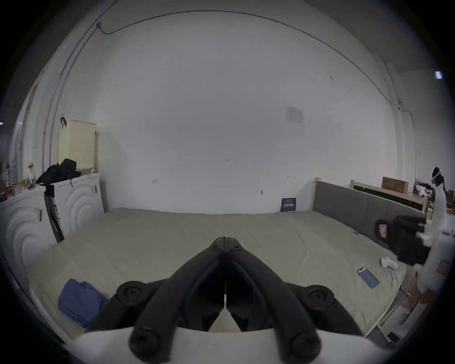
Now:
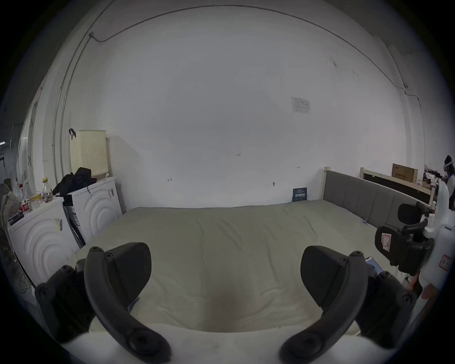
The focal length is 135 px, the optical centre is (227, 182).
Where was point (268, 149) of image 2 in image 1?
[258, 156]
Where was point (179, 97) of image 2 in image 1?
[172, 97]
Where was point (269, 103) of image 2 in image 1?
[262, 110]
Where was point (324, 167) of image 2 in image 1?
[314, 177]
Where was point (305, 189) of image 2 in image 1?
[294, 199]
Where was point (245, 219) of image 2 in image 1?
[230, 226]
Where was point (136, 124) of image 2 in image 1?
[127, 120]
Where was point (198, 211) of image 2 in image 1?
[181, 216]
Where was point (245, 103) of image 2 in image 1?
[238, 109]
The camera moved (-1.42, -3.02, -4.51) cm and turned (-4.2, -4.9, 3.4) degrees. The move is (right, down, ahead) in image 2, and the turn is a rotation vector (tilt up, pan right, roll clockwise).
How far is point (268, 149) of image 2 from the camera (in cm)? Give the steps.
In image 1: (258, 156)
Lens distortion: small
Without the rotation = (258, 156) rotated by (4.2, 4.9, -3.4) degrees = (269, 143)
Disparity in y = 143 - 149 = -6 px, too small to triangulate
Depth by eye: about 116.6 cm
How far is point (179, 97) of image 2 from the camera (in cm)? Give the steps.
In image 1: (172, 97)
Lens distortion: too large to triangulate
Depth by eye: about 102.1 cm
